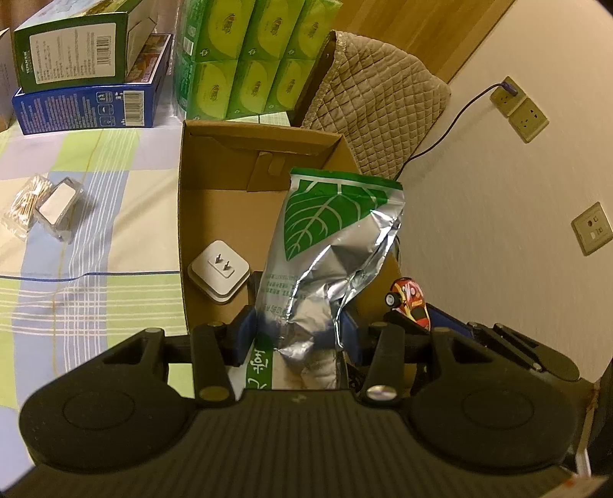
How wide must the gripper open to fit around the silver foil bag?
0.056 meters.
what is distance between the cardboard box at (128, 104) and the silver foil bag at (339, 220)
0.423 meters.
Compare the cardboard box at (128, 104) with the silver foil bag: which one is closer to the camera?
The silver foil bag.
